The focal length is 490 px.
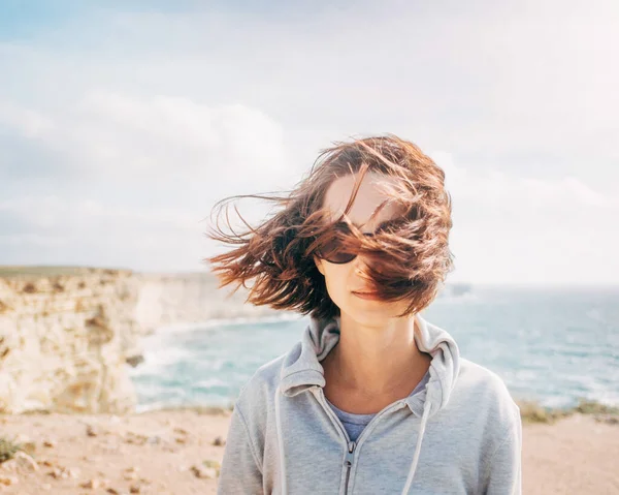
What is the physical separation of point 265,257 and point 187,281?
222 feet

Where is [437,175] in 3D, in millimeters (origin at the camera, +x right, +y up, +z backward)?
(453, 255, -1713)

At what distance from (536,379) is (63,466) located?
22219mm

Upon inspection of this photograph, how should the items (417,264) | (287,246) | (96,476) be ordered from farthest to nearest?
(96,476), (287,246), (417,264)

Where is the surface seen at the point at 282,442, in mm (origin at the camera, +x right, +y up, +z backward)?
(-93, -660, -1644)

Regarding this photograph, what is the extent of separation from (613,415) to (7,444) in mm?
11372

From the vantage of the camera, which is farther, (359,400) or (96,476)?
(96,476)

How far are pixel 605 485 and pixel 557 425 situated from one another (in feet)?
10.8

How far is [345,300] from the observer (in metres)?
1.63

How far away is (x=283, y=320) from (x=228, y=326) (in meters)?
10.9

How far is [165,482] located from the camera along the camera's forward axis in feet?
17.8

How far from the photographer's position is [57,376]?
526 inches

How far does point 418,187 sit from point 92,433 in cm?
664

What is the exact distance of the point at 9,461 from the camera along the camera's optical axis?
4.82 meters

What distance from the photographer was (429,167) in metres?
1.69

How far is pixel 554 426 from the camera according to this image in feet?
32.0

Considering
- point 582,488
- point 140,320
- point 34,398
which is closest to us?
point 582,488

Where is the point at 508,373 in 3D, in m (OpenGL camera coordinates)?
(10.49, -6.65, -25.66)

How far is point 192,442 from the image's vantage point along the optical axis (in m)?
7.30

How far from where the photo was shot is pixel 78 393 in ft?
46.1

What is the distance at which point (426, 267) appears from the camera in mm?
1560

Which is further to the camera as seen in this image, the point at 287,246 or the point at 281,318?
the point at 281,318
